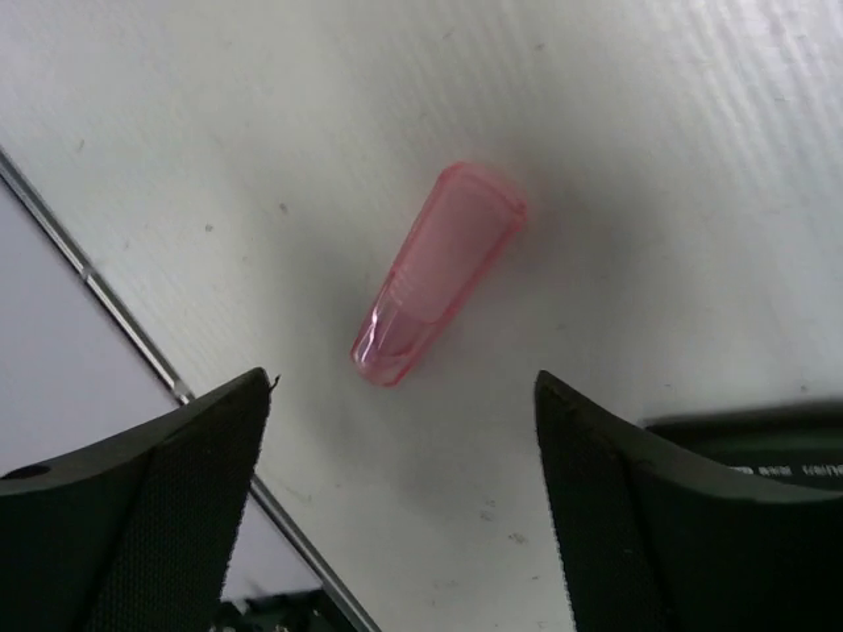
[request] How far is the pink translucent highlighter at (x=441, y=270) from where the fingertips are?
[A] 9mm [B] 35mm [C] 18mm [D] 69mm
[reply] B
